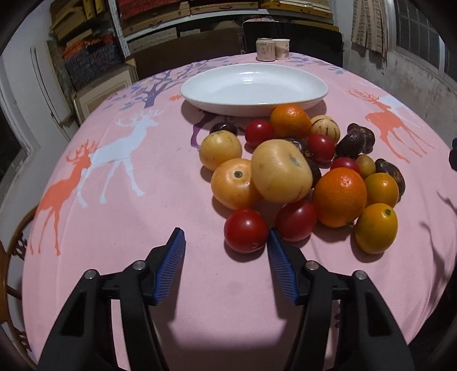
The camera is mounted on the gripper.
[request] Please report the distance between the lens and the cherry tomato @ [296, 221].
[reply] 0.106 metres
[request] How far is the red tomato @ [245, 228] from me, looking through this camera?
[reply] 0.106 metres
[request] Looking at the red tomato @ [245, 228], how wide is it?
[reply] 0.029 metres
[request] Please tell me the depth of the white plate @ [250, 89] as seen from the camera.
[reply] 0.292 metres
